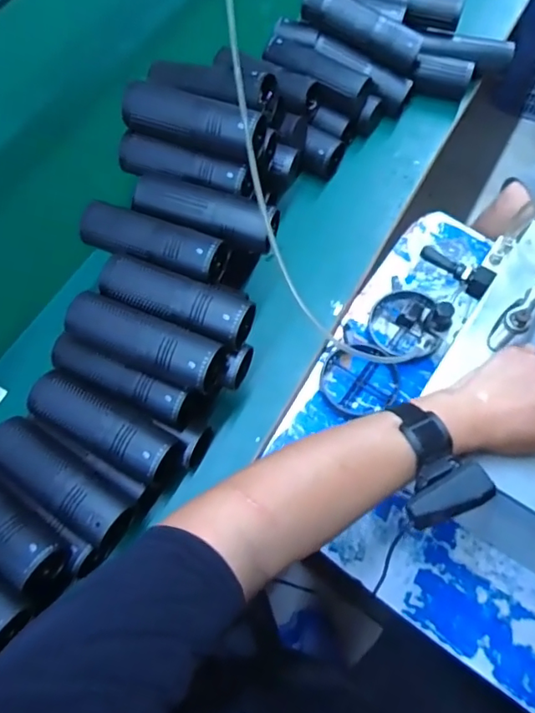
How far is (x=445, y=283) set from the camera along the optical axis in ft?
2.447

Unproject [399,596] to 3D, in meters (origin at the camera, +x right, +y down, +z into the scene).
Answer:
(0.145, 0.263, 0.585)

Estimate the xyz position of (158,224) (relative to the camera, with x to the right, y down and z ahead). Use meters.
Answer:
(-0.120, -0.145, 0.587)

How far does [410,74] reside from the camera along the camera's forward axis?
32.57 inches

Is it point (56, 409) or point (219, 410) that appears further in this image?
point (219, 410)

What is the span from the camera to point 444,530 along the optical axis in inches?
24.08

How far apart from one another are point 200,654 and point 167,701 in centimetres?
2.9

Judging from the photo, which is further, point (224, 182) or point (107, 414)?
point (224, 182)

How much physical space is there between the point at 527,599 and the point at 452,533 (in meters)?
0.099

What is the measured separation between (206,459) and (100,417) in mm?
144

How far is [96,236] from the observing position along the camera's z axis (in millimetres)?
590

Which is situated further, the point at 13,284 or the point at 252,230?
the point at 13,284

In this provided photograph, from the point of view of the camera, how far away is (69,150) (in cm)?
88.8

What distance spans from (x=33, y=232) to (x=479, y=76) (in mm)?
790

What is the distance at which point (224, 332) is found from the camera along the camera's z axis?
54.3 cm

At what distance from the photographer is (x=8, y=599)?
0.480 m

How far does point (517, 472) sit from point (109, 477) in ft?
1.320

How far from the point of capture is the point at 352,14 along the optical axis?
2.618 ft

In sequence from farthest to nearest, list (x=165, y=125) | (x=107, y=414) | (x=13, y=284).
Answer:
(x=13, y=284)
(x=165, y=125)
(x=107, y=414)

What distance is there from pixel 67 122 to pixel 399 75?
1.756ft

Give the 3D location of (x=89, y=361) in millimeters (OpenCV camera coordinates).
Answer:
(-188, 6, 563)

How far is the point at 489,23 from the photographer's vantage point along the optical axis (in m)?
0.994

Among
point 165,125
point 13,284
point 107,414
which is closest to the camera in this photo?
point 107,414
